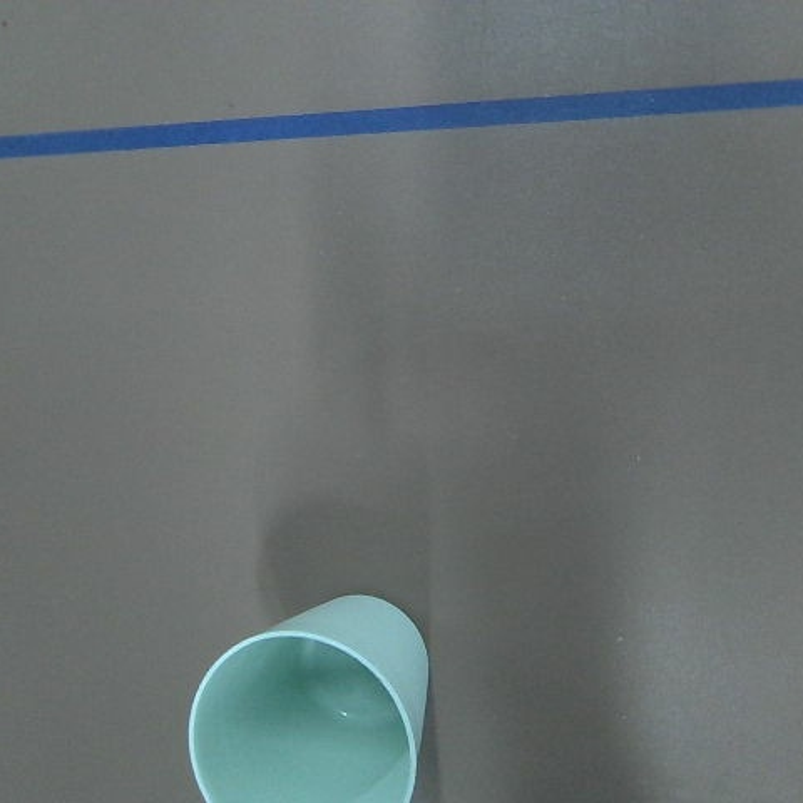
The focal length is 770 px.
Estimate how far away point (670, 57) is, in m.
0.305
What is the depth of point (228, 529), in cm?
34.3
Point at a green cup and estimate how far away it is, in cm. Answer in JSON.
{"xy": [306, 715], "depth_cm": 32.2}
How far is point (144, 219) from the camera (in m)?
0.348
